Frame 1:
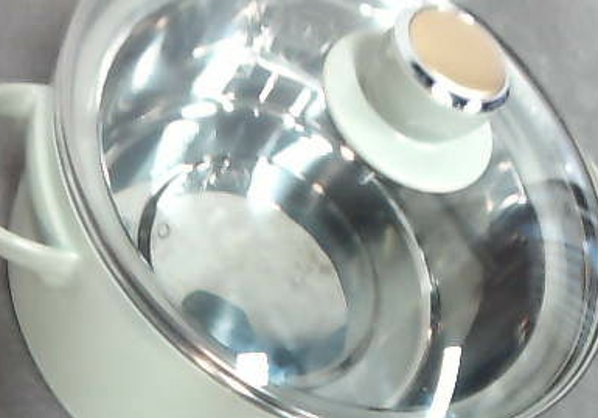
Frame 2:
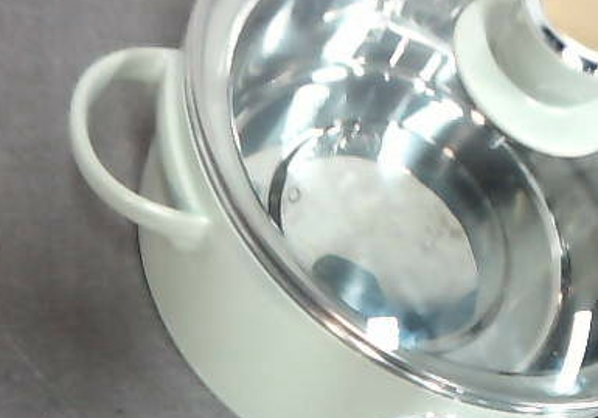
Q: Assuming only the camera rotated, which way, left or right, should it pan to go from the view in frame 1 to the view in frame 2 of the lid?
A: left
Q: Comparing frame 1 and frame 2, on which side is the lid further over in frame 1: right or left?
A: left
